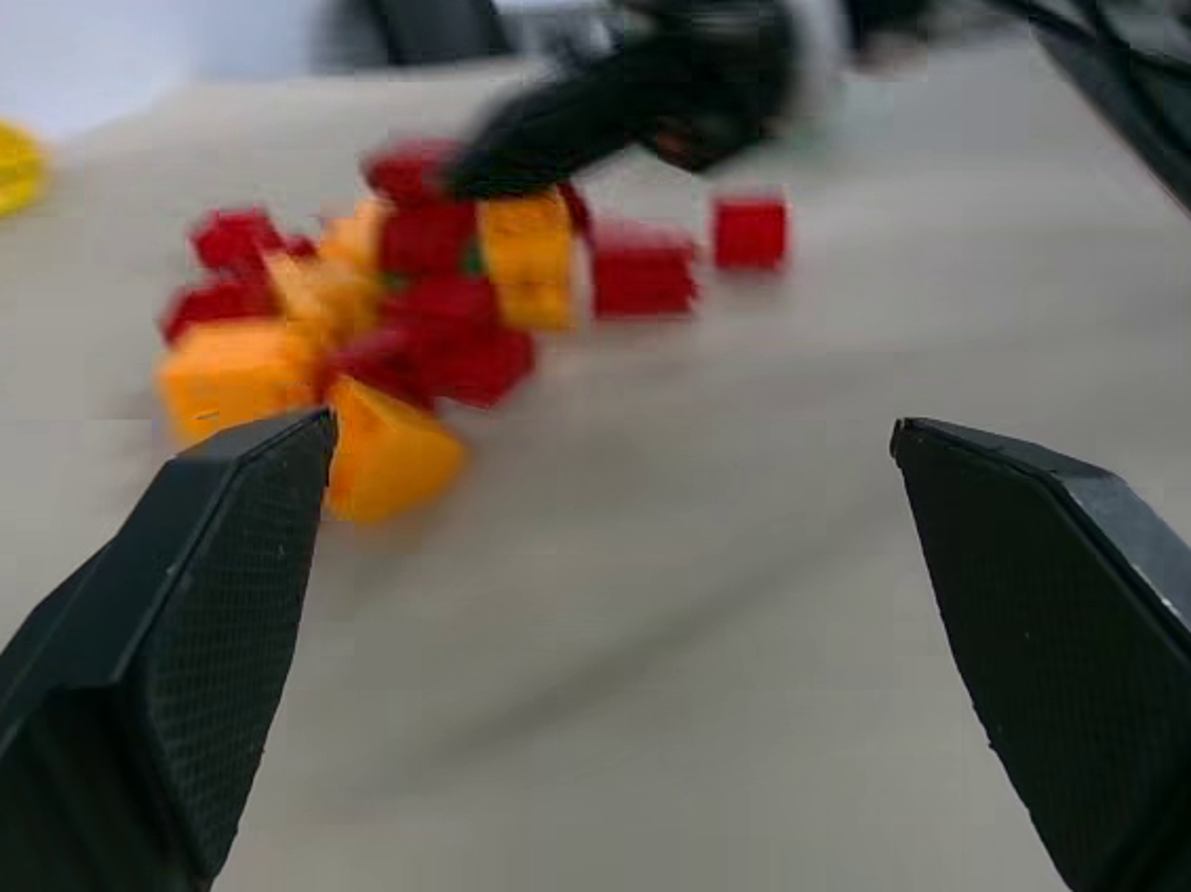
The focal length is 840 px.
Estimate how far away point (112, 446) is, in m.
0.292
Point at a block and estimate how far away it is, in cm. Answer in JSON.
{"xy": [245, 370], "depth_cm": 25.1}
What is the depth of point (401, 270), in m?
0.297
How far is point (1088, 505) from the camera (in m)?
0.070
